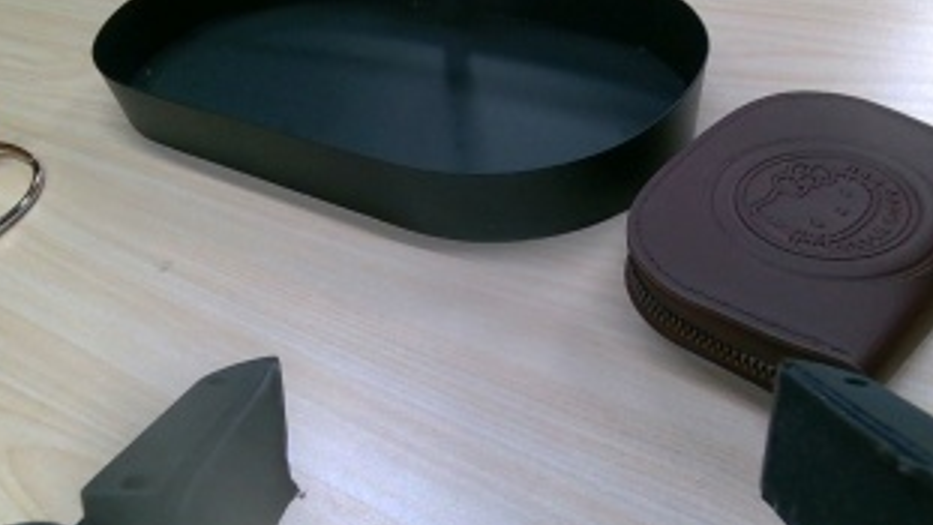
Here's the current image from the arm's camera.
For a two-finger grasp, how wide is the brown leather pouch, in inches? A rough figure will do. Just the number.
Answer:
3
